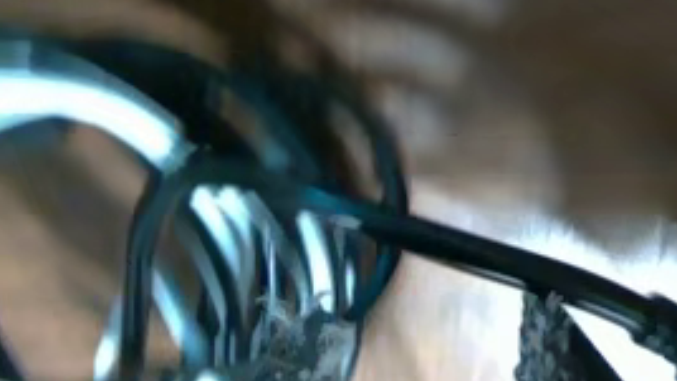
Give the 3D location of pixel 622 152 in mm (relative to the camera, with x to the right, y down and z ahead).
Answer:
(36, -5, 102)

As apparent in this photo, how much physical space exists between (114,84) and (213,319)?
3.8cm

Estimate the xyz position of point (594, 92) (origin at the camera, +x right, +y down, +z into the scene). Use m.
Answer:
(0.032, -0.012, 0.100)

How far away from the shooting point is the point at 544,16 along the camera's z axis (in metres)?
0.100

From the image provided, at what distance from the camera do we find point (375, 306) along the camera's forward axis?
13.2 cm

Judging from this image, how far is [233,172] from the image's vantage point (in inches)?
4.68

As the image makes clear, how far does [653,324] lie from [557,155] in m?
0.026

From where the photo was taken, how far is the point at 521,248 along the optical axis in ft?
0.377

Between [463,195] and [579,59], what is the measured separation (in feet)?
0.087

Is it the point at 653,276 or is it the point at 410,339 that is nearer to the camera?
the point at 653,276

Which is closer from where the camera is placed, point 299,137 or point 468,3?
point 468,3

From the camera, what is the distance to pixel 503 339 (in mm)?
123

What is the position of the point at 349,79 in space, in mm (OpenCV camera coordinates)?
(2, -16, 117)

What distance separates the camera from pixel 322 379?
83 millimetres

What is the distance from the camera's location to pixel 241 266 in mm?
124

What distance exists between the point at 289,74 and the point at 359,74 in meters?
0.012

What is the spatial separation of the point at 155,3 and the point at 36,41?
29 mm

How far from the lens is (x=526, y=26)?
10.1 centimetres

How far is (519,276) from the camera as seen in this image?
11.1cm

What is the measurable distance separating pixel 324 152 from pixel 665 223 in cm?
5.0
